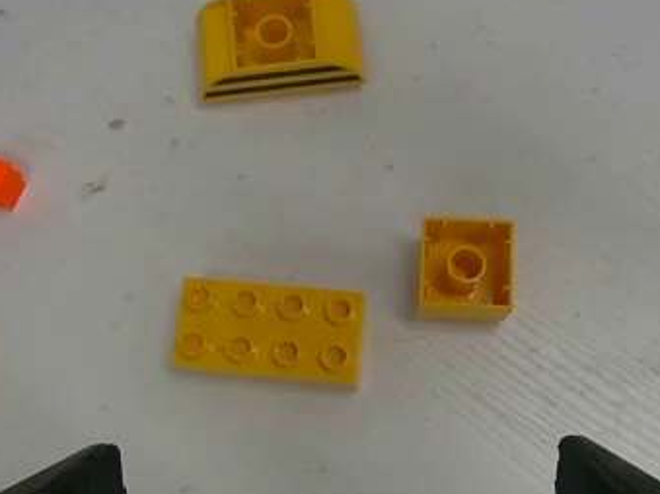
> Which edge of the image, left or right, should be trimmed inward to remove the curved yellow brick seen at (x=283, y=43) while keeping the square yellow brick seen at (x=466, y=265)?
left
> Reading the image from its left edge, does the square yellow brick seen at (x=466, y=265) come later than the curved yellow brick seen at (x=283, y=43)?
yes
